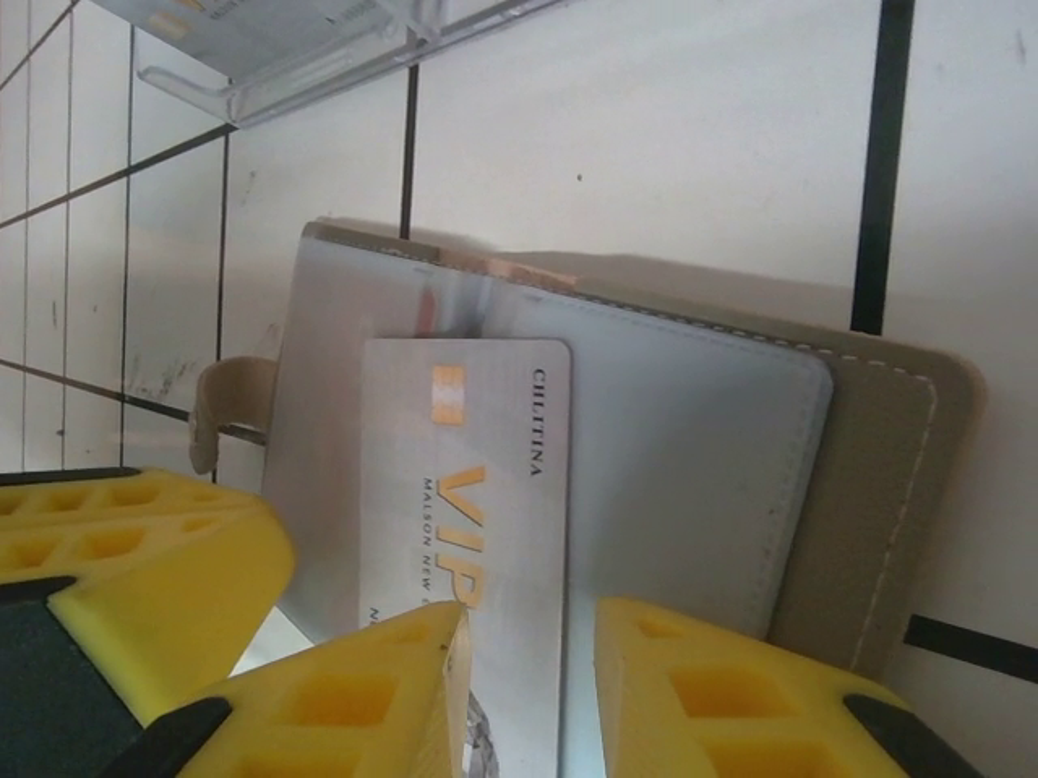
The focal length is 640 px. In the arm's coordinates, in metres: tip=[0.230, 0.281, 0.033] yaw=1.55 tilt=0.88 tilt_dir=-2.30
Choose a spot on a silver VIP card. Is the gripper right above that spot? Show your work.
Silver VIP card: pixel (463, 417)
Spot straight below the gripper: (585, 613)
Gap right in the picture ≈ -0.027 m
Gap up in the picture ≈ 0.031 m
Picture right, in the arm's axes = (cos(yaw), sin(yaw)) = (cos(1.55), sin(1.55)) = (0.021, 1.000)
Picture up, in the arm's axes = (-sin(yaw), cos(yaw)) = (-1.000, 0.021)
Move = gap right × picture right + gap up × picture up = -0.027 × (0.021, 1.000) + 0.031 × (-1.000, 0.021) = (-0.032, -0.026) m
Goal = tip + move = (0.230, 0.281) + (-0.032, -0.026) = (0.198, 0.255) m
Length of the move = √((-0.032)² + (-0.026)²) = 0.041 m
Lined up (within 0.02 m)? 0.041 ≥ 0.02, so no
